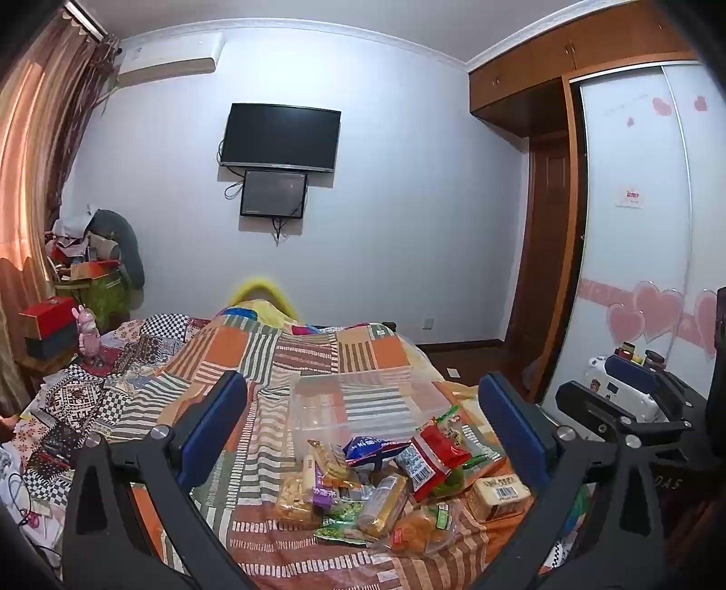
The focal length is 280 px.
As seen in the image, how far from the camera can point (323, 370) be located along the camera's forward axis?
0.784 m

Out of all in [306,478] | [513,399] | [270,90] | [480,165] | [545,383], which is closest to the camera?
[513,399]

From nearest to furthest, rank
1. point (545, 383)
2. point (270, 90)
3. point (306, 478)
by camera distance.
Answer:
point (306, 478) → point (545, 383) → point (270, 90)

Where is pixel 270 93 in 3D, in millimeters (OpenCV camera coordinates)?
(-605, -1302, 1399)

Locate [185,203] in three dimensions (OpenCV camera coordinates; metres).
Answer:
(-1.116, -0.570, 1.427)

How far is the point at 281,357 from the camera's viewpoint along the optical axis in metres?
0.777

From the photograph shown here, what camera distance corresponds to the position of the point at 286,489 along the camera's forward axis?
0.915 ft

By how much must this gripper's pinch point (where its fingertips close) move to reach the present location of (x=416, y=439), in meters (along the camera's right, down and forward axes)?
(0.077, 0.175, 0.229)

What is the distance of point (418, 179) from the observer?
1.822 meters

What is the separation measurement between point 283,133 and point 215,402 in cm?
174.2

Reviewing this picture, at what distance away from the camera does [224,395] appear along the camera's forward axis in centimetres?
9.6

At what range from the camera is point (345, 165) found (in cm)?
166.7

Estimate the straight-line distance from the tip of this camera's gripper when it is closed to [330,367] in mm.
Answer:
703

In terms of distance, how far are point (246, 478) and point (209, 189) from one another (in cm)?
165.5

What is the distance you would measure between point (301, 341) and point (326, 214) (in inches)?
40.84

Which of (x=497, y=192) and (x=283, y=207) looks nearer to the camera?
(x=283, y=207)

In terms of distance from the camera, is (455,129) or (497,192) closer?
(455,129)

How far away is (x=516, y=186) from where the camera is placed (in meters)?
2.085

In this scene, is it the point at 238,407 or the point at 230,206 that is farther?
the point at 230,206

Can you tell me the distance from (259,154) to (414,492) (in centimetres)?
172.1

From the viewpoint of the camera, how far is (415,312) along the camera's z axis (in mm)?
2073

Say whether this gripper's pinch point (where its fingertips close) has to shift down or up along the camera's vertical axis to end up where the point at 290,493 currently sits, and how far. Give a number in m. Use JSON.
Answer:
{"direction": "down", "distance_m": 0.208}

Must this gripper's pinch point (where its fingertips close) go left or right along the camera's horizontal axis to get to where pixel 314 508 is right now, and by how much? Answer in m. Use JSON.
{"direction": "left", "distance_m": 0.056}

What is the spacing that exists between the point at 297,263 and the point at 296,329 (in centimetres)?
78.2

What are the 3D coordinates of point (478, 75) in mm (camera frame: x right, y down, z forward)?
(938, -1778, 1607)

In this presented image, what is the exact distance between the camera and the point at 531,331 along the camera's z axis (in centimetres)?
200.3

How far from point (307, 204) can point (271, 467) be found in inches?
61.76
